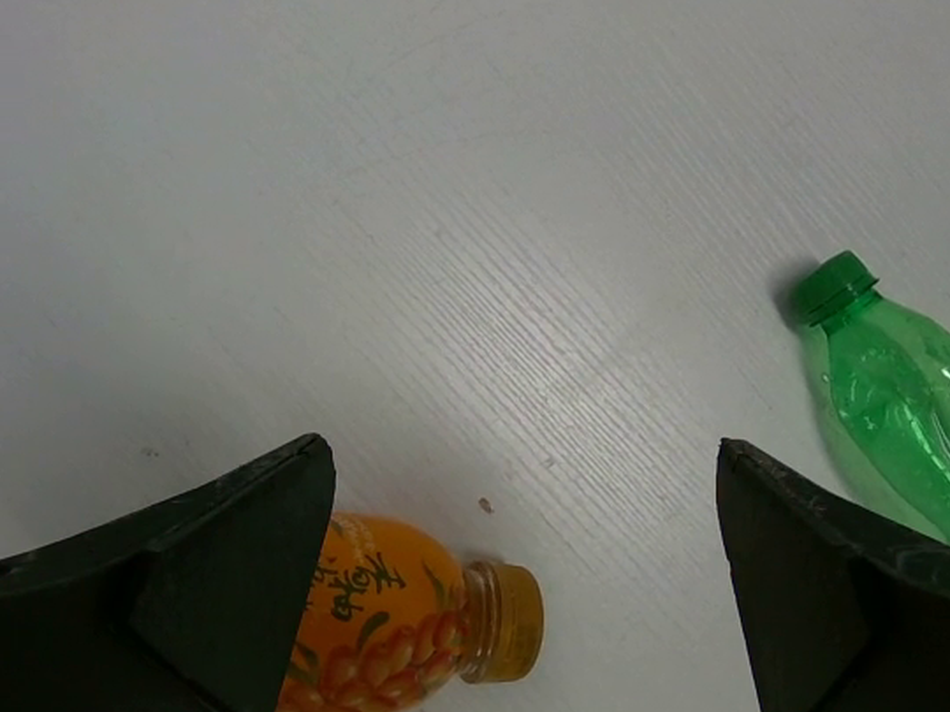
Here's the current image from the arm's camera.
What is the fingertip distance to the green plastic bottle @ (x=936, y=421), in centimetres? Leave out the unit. 19.8
